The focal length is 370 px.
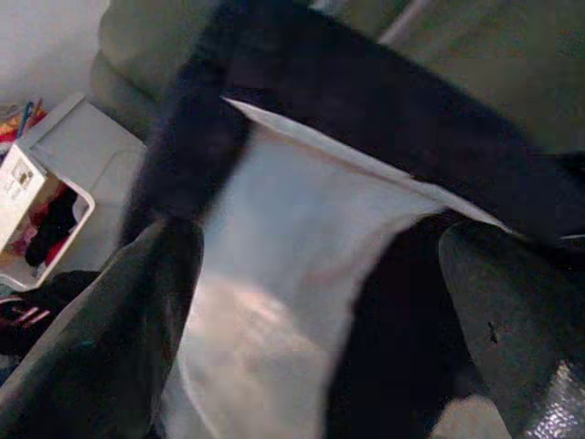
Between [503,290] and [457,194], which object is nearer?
[503,290]

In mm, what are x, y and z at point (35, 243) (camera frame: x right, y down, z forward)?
(-595, 55, 843)

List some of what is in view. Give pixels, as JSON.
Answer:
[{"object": "light panel", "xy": [292, 275]}]

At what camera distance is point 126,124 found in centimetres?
100.9

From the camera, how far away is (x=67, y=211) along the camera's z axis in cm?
84.5

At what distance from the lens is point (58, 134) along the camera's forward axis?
0.797 metres

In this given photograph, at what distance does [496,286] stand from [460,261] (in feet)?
0.050

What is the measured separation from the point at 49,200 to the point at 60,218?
1.80 inches

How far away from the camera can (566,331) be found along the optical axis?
5.9cm

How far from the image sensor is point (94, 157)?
837 mm

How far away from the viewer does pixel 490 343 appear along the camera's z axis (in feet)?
0.252

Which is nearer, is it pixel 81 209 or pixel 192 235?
pixel 192 235

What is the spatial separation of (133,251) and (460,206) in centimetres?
8.5

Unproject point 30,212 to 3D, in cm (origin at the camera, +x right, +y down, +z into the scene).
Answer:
(-57.8, -1.6, 80.5)

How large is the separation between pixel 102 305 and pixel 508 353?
0.074 metres

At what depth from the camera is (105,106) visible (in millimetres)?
1019

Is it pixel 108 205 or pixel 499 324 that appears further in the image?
pixel 108 205

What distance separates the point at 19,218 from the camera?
73.7 centimetres
